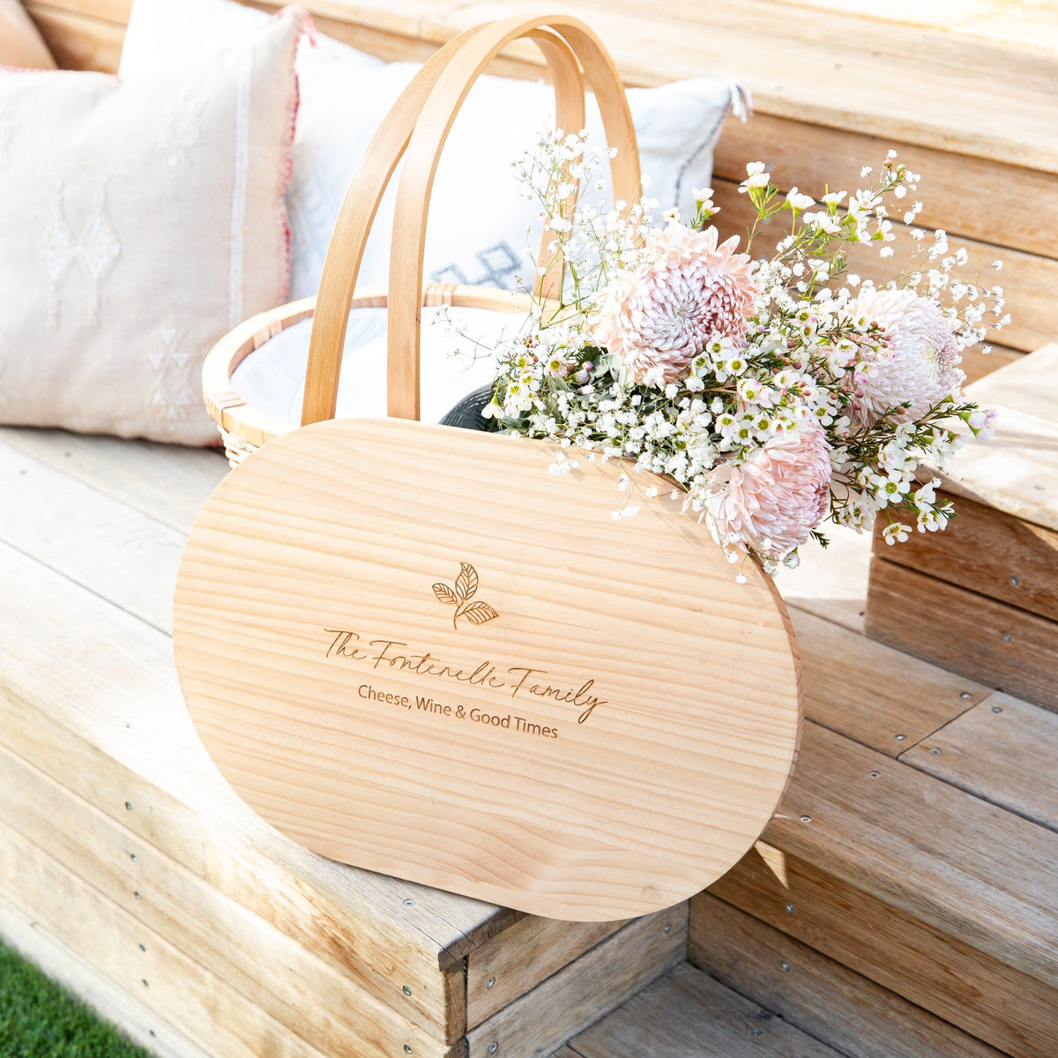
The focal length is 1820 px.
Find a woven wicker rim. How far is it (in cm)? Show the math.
Pixel: (291, 314)
Endpoints: (205, 393), (525, 295)
Apparent size = √((525 - 205)² + (393 - 295)²) = 335 px
Real size ≈ 25.7 cm
Distance = focal length · real size / apparent size = 1820 · 25.7 / 335 = 139.6 cm
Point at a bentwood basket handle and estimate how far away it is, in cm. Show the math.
Pixel: (416, 186)
Endpoints: (301, 421), (575, 18)
Apparent size = √((575 - 301)² + (421 - 18)²) = 487 px
Real size ≈ 31.1 cm
Distance = focal length · real size / apparent size = 1820 · 31.1 / 487 = 116.2 cm
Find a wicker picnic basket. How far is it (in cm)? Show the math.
Pixel: (472, 599)
Endpoints: (376, 137), (580, 917)
Apparent size = √((580 - 376)² + (917 - 137)²) = 806 px
Real size ≈ 51.5 cm
Distance = focal length · real size / apparent size = 1820 · 51.5 / 806 = 116.3 cm
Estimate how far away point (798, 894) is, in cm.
131.8
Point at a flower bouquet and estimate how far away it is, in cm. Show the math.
Pixel: (745, 355)
Endpoints: (533, 301), (990, 419)
Apparent size = √((990 - 533)² + (419 - 301)²) = 472 px
Real size ≈ 28.7 cm
Distance = focal length · real size / apparent size = 1820 · 28.7 / 472 = 110.7 cm
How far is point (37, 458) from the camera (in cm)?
180.5
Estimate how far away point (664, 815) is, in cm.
115.1
